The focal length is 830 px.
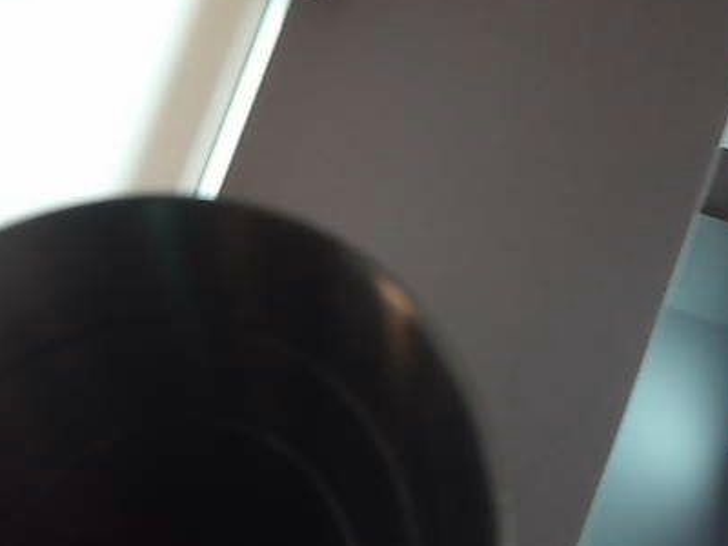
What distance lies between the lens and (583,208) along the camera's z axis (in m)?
0.541

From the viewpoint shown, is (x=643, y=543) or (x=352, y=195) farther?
(x=643, y=543)

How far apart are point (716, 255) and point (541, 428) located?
2734mm

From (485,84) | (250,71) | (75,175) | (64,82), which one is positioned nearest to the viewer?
(64,82)

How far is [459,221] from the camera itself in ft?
1.844

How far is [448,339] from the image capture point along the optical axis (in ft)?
1.833

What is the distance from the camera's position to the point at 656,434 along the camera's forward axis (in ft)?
10.518

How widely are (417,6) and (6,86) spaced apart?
30.1cm

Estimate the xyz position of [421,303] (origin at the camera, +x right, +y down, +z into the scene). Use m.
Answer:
(0.038, 0.020, 0.560)

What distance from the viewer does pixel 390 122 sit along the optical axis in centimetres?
58.0

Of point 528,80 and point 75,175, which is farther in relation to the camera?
point 528,80

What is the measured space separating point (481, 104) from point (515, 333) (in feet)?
0.509

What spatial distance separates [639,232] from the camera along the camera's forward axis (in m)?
0.532

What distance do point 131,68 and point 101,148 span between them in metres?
0.053

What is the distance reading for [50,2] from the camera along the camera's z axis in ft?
1.317

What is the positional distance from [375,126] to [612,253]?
179 millimetres

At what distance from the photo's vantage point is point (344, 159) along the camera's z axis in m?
0.586

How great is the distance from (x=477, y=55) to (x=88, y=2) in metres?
0.265

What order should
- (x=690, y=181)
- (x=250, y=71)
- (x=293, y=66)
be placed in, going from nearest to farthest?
(x=690, y=181) → (x=293, y=66) → (x=250, y=71)

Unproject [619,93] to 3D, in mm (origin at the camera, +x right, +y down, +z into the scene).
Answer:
(164, -116, 540)

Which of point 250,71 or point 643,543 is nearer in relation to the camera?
point 250,71

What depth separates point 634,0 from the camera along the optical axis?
54.2cm

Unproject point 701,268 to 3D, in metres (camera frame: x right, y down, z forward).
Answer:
(1.190, -0.022, 3.059)
